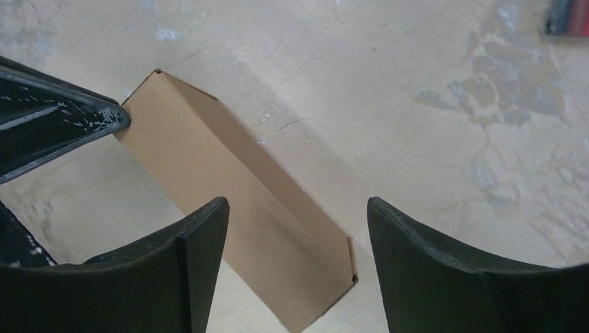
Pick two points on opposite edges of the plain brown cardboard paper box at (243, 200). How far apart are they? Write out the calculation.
Physical size ≈ 17.7 cm
Opposite edges: (140, 85), (335, 302)
Size in the image = √((335 - 140)² + (302 - 85)²) = 292 px
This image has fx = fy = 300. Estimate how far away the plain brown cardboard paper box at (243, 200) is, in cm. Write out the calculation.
Distance = focal length × physical size / size in the image = 300 × 17.7 / 292 = 18.2 cm
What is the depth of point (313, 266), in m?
0.18
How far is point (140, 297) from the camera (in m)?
0.07
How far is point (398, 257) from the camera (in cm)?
10.4
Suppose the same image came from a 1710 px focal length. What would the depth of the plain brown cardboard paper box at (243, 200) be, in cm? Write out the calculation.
Distance = focal length × physical size / size in the image = 1710 × 17.7 / 292 = 103.7 cm
